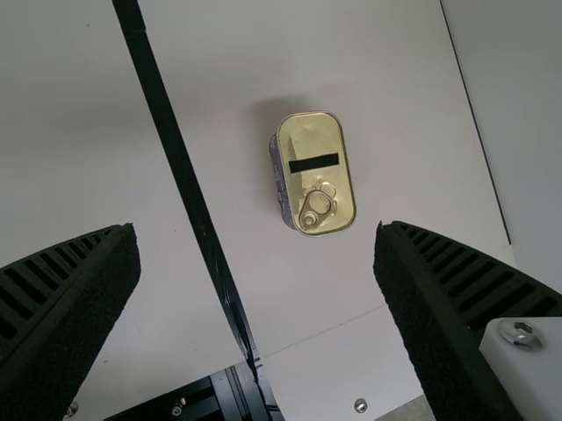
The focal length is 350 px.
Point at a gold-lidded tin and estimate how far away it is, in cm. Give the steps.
Position in the image: (307, 146)
Edge pixels: (301, 113), (322, 233)
Span in the image = √((322 − 301)² + (233 − 113)²) = 122 px
Physical span ≈ 9.9 cm
Depth = focal length × physical span ÷ span in the image = 350 × 9.9 ÷ 122 = 28.4 cm
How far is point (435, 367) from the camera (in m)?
0.072
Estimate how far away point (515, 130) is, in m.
0.340
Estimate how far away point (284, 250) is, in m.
0.325
